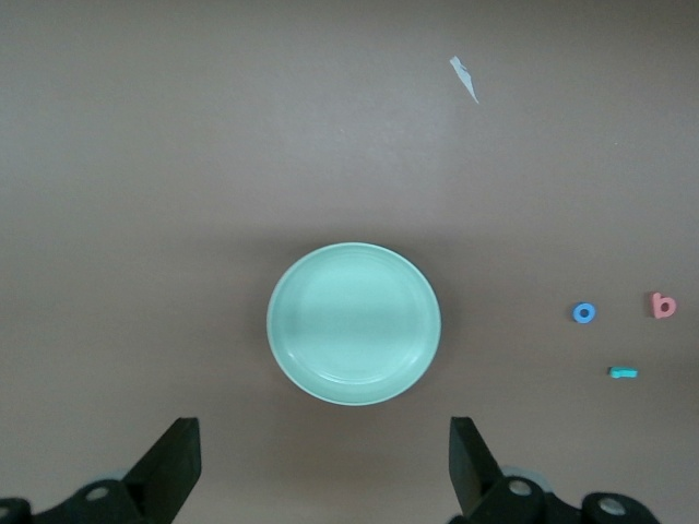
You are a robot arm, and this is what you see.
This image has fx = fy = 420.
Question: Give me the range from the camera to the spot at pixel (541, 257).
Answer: 49.7 cm

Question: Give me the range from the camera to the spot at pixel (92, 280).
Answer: 51.4 cm

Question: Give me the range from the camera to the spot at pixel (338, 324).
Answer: 51.4 cm

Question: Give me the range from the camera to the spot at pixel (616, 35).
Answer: 44.5 cm

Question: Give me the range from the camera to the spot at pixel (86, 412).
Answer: 55.3 cm

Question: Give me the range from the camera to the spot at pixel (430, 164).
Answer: 47.7 cm

